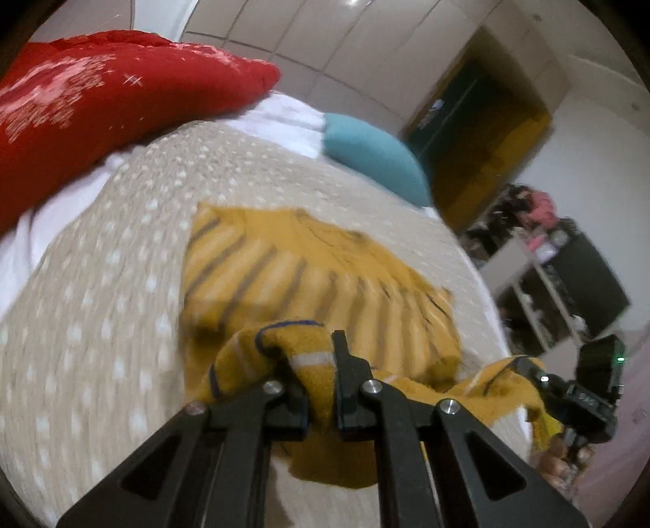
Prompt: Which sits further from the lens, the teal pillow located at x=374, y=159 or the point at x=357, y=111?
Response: point at x=357, y=111

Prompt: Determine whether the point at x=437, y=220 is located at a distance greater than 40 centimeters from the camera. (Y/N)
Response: Y

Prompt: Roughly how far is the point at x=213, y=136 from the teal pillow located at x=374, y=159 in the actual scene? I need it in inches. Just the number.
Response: 18.8

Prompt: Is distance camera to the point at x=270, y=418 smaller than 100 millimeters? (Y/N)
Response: Y

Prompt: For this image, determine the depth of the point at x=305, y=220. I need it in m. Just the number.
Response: 0.397

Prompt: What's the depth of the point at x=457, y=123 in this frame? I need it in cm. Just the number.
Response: 247.9

